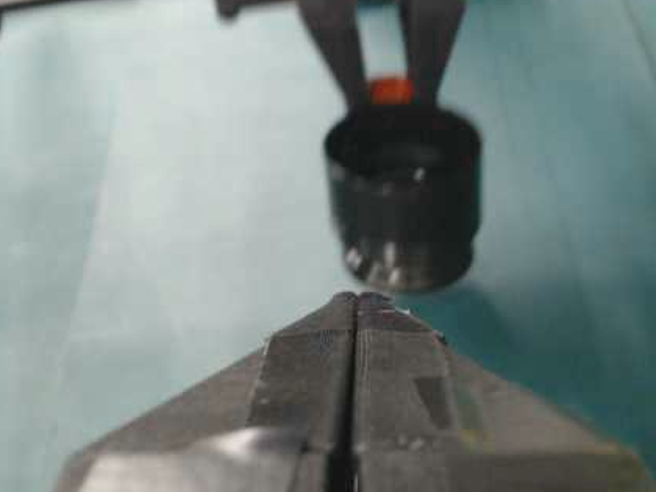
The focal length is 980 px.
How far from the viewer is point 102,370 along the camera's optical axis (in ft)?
1.62

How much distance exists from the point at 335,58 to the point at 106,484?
1.314ft

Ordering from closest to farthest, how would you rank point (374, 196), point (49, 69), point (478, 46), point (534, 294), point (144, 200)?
1. point (374, 196)
2. point (534, 294)
3. point (144, 200)
4. point (478, 46)
5. point (49, 69)

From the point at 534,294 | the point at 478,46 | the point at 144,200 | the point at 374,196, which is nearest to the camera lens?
the point at 374,196

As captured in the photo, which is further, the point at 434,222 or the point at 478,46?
the point at 478,46

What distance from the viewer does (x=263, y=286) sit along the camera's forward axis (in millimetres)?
518

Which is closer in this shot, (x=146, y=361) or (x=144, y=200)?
(x=146, y=361)

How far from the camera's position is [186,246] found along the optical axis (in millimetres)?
556

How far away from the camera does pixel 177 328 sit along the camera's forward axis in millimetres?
507

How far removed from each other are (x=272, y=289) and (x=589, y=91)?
0.24 metres

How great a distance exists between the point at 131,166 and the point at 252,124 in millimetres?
80

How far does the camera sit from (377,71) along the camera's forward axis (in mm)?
658

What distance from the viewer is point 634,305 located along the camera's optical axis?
0.46 m

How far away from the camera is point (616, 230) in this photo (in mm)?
499

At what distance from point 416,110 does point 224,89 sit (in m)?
0.26

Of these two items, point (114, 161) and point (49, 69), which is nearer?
point (114, 161)

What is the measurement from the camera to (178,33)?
29.34 inches

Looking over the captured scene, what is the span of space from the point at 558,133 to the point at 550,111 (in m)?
0.02

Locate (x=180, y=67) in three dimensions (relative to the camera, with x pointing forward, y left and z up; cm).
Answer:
(70.7, 10.3, 12.5)

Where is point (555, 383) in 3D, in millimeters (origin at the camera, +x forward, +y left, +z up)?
(432, -102, -62)

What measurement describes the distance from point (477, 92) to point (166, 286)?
0.758 feet

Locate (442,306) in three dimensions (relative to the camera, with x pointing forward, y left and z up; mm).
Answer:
(482, -57, -30)

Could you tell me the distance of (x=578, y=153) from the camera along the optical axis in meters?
0.55
